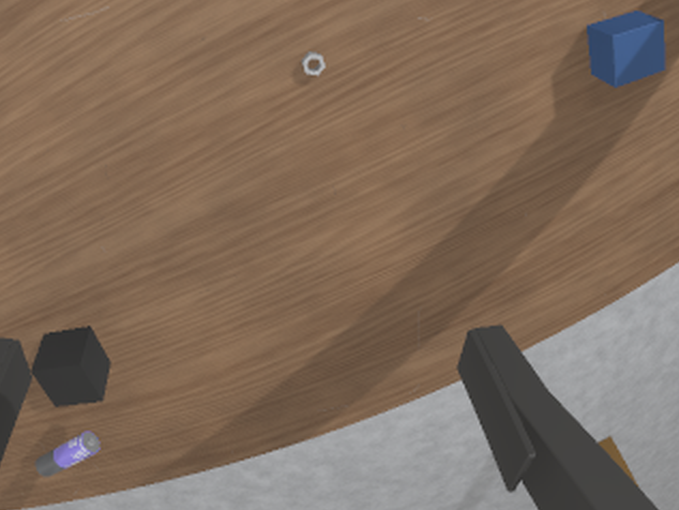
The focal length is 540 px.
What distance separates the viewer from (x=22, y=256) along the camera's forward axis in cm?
27.2

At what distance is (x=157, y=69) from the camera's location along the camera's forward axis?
22.9 cm

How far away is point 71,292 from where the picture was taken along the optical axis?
292mm

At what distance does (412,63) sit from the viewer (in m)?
0.25

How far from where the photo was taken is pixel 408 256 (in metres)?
0.32

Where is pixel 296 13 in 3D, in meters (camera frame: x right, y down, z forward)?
(-0.017, -0.109, 0.228)

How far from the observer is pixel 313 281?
318 millimetres

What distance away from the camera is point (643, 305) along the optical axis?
58.98 inches

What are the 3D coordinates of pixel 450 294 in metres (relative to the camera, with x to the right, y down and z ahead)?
(0.072, 0.026, 0.347)

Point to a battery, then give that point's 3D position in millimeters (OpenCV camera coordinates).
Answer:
[67,455], at (-198, 160, 358)

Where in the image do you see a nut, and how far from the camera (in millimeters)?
[318,69], 241 millimeters

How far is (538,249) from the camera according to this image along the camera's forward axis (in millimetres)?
341
